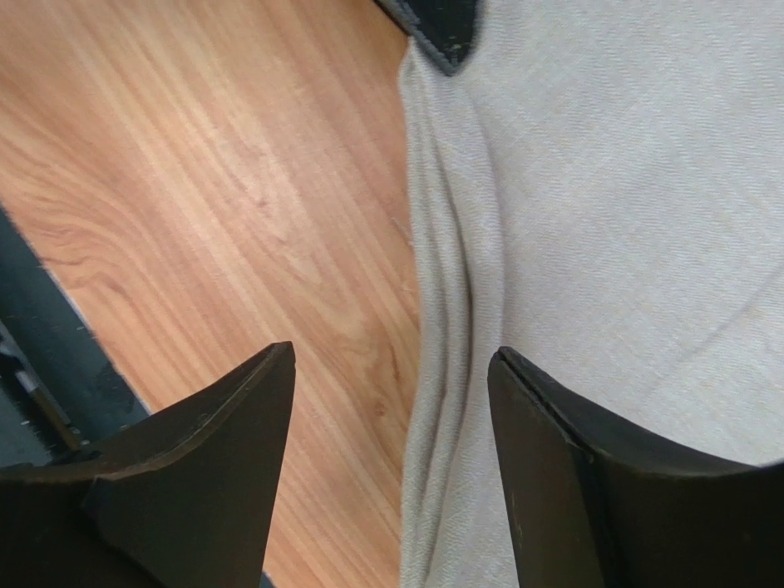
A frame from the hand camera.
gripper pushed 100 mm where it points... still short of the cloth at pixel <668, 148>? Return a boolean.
false
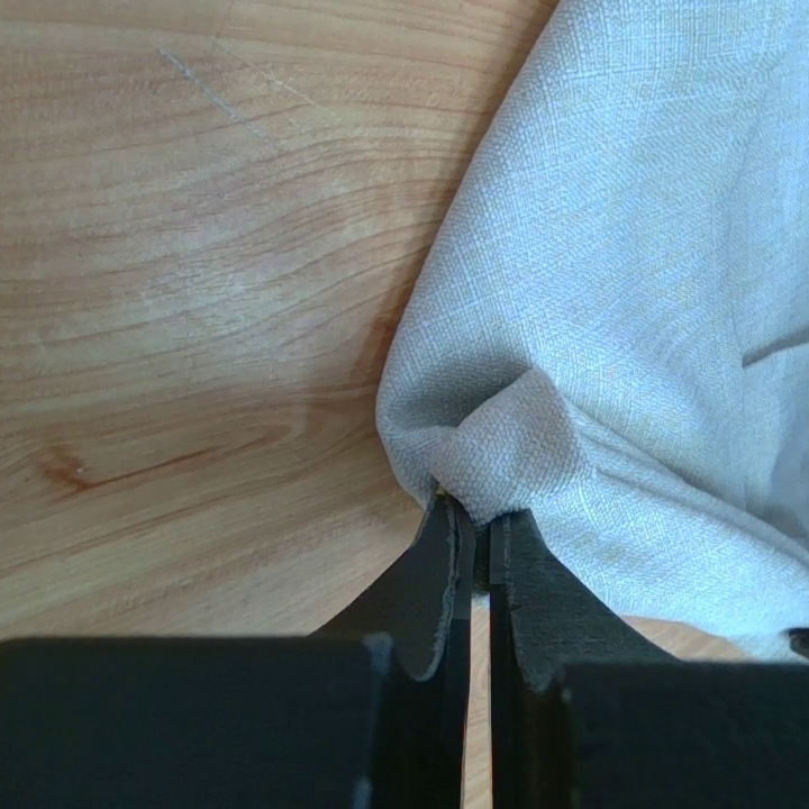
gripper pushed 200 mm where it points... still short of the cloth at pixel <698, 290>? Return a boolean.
false
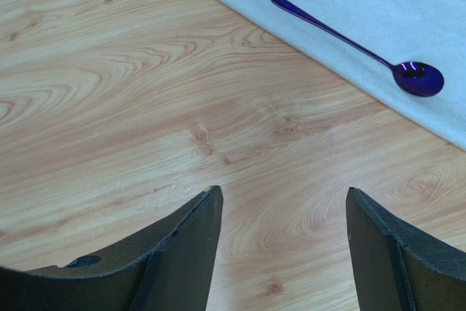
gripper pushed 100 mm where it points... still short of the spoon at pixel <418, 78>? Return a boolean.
true
